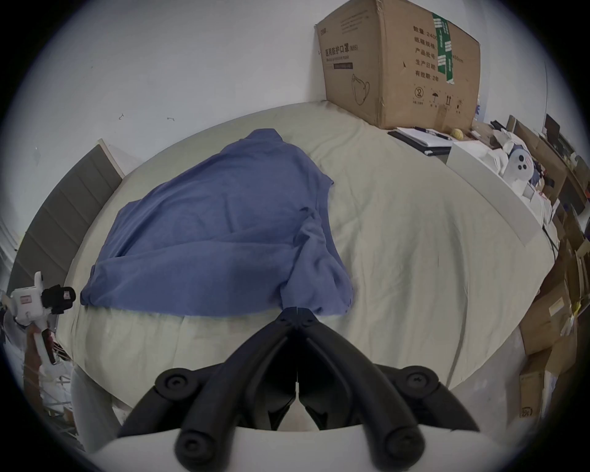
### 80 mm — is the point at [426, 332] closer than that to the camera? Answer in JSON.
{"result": false}

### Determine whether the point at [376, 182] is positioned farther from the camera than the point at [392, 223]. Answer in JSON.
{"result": true}

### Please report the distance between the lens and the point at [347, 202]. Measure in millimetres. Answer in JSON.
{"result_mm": 259}

